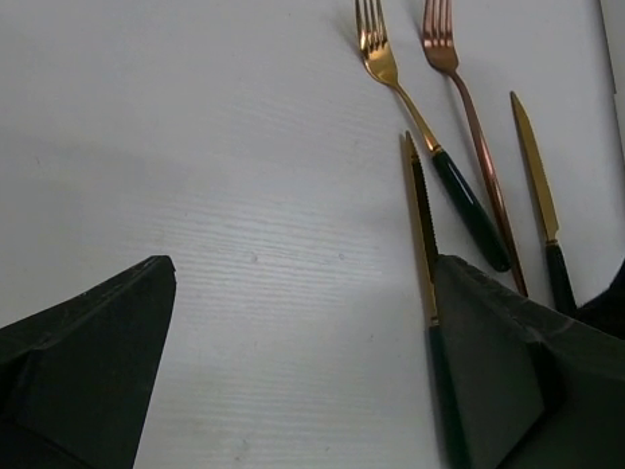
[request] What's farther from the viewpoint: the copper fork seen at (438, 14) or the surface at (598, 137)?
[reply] The surface at (598, 137).
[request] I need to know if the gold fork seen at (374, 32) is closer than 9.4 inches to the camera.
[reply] No.
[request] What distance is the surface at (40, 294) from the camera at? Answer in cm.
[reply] 21.7 centimeters.
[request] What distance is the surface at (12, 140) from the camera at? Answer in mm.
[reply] 226 millimeters.
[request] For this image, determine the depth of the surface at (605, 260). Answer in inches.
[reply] 14.7 inches.
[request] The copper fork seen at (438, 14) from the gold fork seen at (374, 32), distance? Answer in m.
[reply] 0.060 meters.
